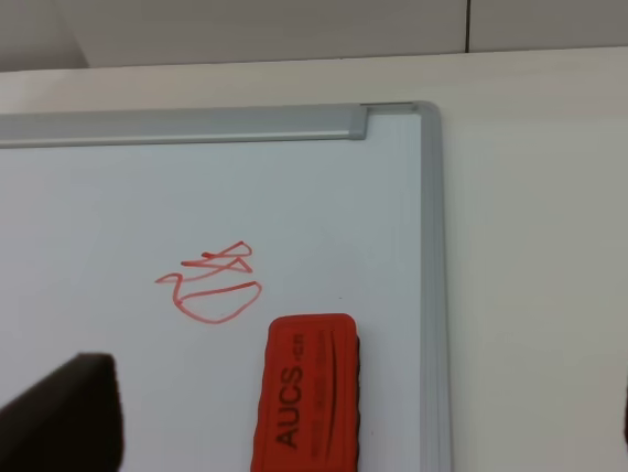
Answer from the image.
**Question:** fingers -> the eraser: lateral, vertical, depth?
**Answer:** The fingertips need to go 0.031 metres left, 0.172 metres down and 0.218 metres forward.

